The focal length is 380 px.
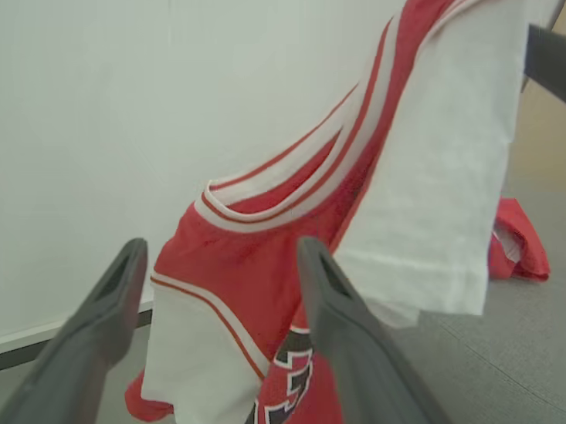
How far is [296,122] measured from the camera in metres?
0.814

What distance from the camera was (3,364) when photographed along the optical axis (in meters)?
0.527

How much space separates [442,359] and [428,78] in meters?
0.398

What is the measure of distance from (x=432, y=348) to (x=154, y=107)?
50.7 centimetres

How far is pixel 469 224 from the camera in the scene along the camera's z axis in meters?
0.151

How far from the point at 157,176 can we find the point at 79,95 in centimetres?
18.3

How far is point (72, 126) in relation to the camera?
48.3cm

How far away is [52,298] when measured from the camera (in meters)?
0.556

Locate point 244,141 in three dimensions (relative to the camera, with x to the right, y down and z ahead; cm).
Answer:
(-7.5, -13.5, 73.0)

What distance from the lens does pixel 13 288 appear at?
19.76 inches

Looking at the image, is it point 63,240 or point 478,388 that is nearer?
point 478,388

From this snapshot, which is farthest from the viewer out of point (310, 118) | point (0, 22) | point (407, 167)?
point (310, 118)

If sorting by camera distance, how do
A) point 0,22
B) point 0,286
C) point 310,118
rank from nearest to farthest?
point 0,22 < point 0,286 < point 310,118

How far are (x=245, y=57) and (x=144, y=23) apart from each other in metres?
0.194

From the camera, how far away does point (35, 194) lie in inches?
18.80

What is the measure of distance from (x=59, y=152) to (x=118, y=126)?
0.093 m

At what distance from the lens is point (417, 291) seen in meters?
0.151

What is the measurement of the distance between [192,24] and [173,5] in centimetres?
4.0

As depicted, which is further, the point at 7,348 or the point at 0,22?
the point at 7,348

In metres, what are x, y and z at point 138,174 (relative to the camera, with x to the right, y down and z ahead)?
(-0.233, -0.062, 0.588)

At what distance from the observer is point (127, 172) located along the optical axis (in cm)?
57.2

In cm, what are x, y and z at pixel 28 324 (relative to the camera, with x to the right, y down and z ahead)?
(-41.4, 18.5, 54.0)

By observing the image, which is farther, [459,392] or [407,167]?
[459,392]
